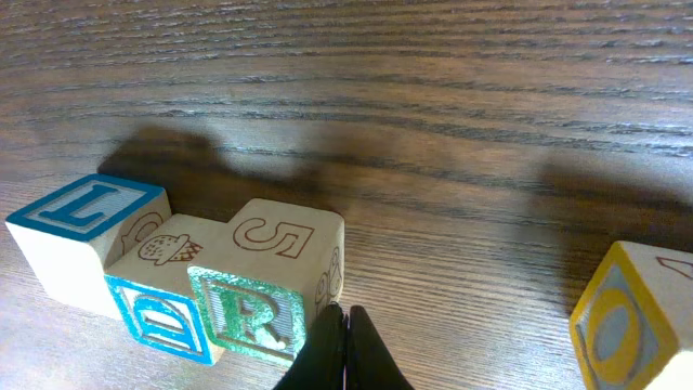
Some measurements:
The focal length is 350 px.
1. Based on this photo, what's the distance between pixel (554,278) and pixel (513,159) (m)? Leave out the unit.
0.036
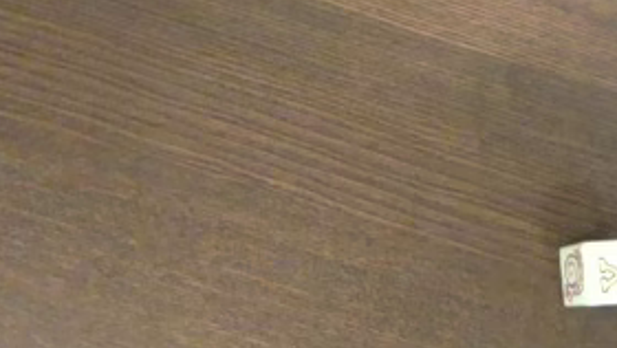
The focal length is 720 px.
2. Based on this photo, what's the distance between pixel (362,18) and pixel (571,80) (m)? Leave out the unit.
0.118
